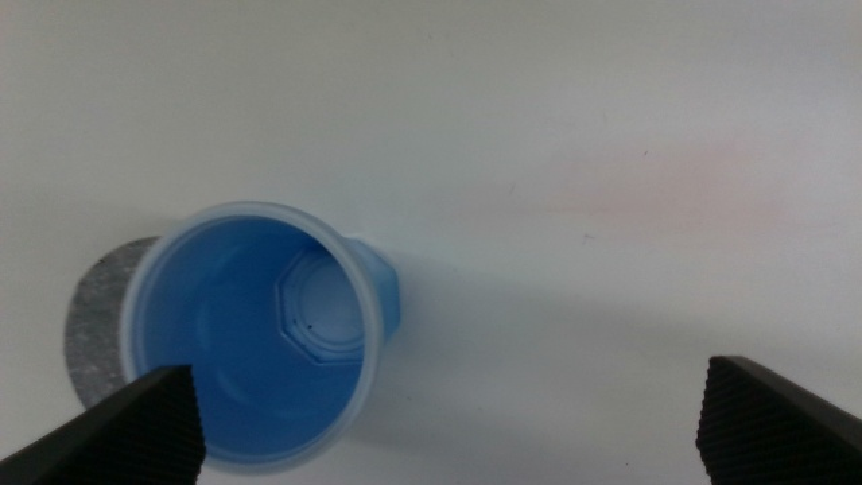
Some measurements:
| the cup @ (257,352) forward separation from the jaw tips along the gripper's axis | 10 cm |
